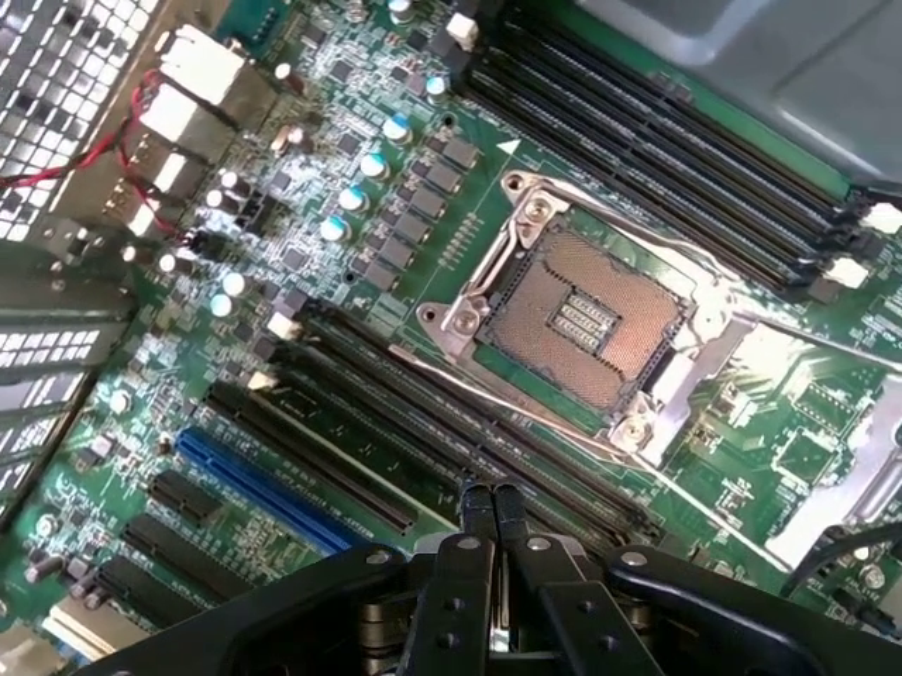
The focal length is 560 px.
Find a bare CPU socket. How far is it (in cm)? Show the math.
Pixel: (585, 317)
Endpoints: (511, 275), (655, 364)
Size in the image = √((655 − 511)² + (364 − 275)²) = 169 px
Physical size ≈ 5.9 cm
Distance from the camera = focal length × physical size / size in the image = 560 × 5.9 / 169 = 19.6 cm
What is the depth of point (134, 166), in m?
0.190
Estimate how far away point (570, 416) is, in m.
0.198
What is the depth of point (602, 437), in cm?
19.7
